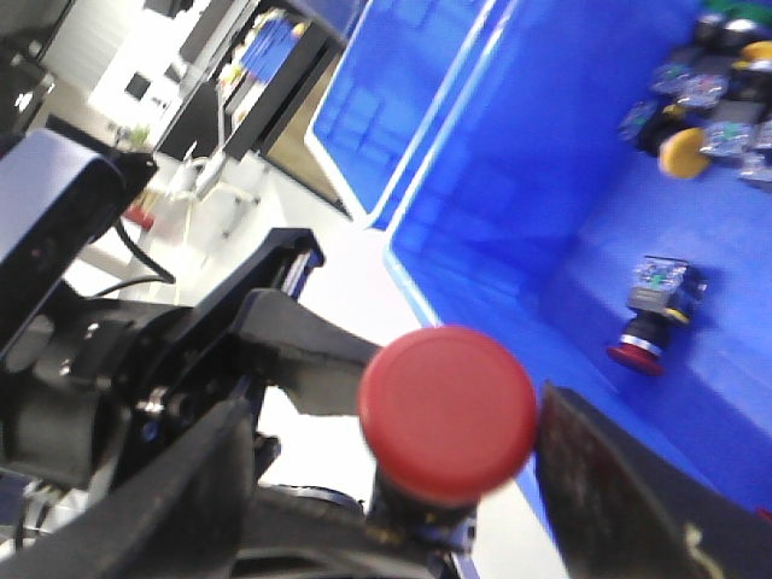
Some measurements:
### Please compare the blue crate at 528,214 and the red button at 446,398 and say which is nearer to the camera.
the red button

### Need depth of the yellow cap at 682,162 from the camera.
0.438 metres

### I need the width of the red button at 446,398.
0.033 metres

